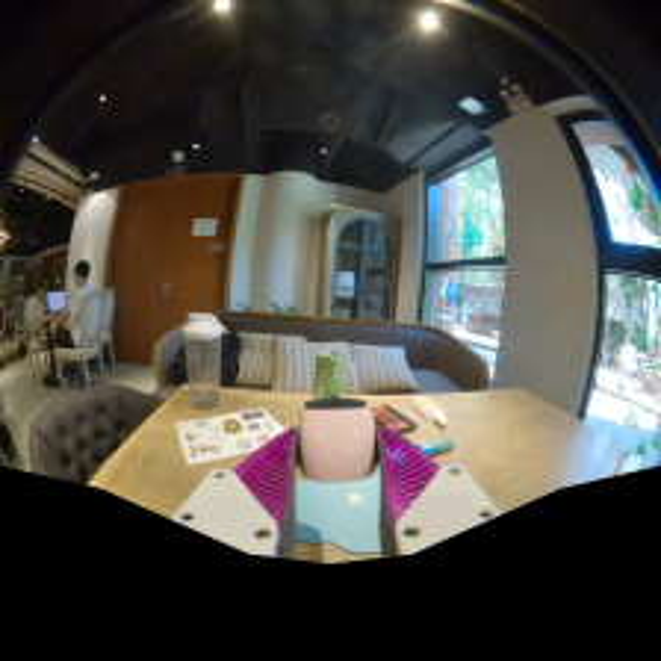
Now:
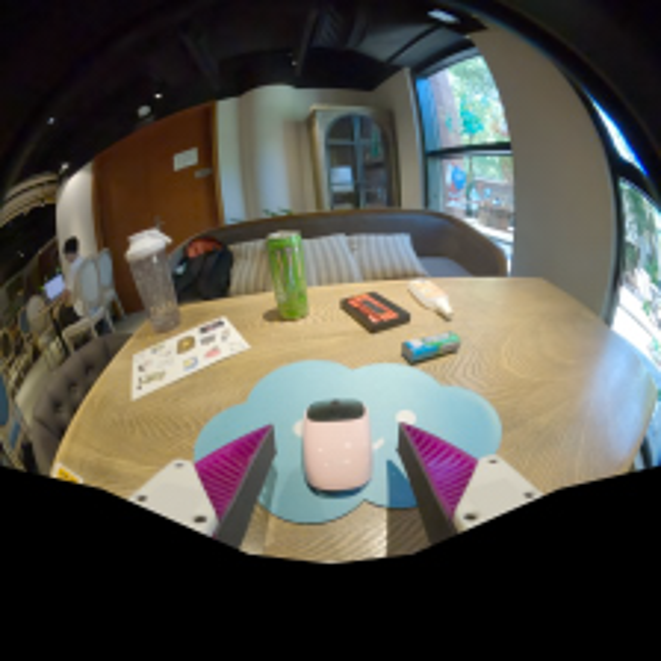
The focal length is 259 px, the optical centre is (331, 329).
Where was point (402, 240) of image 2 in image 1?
[397, 353]
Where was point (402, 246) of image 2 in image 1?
[397, 358]
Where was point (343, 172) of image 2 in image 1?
[348, 277]
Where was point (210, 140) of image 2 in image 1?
[231, 215]
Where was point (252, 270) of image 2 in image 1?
[260, 361]
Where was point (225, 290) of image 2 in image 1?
[235, 376]
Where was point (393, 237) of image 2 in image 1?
[390, 349]
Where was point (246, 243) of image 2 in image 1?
[255, 334]
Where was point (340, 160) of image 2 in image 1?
[347, 264]
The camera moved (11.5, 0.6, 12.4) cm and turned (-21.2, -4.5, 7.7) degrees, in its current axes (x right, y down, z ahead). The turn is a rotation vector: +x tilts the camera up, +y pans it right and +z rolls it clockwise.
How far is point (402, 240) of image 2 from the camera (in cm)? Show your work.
In image 1: (397, 353)
Lens distortion: too large to triangulate
Depth ≈ 131.7 cm
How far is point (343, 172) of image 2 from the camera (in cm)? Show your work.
In image 1: (348, 277)
Lens distortion: too large to triangulate
Depth ≈ 215.9 cm
